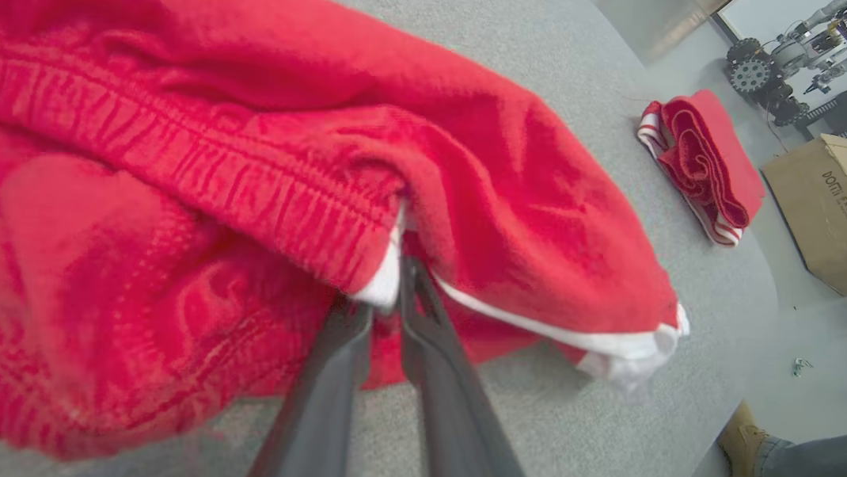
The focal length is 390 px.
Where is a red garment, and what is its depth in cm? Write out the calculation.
Location: (686, 127)
Edge pixels: (667, 103), (750, 220)
Apparent size = √((750 - 667)² + (220 - 103)²) = 143 px
True size ≈ 10.9 cm
Distance = focal length · true size / apparent size = 390 · 10.9 / 143 = 29.7 cm
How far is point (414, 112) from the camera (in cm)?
10.3
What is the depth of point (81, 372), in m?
0.085
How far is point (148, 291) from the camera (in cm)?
9.3
